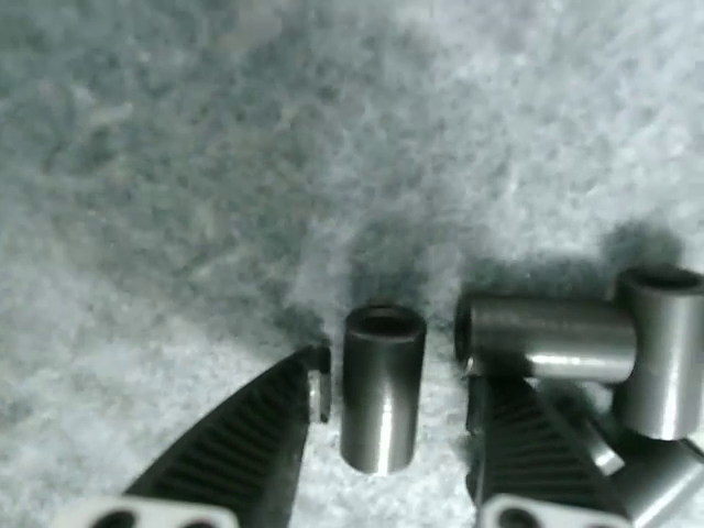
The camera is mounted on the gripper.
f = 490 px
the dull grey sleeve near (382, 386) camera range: 110 millimetres
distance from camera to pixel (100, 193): 111 millimetres
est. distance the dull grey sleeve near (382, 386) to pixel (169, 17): 89 millimetres
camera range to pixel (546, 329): 106 millimetres
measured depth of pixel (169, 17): 101 millimetres
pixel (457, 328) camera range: 120 millimetres
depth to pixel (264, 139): 108 millimetres
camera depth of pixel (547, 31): 103 millimetres
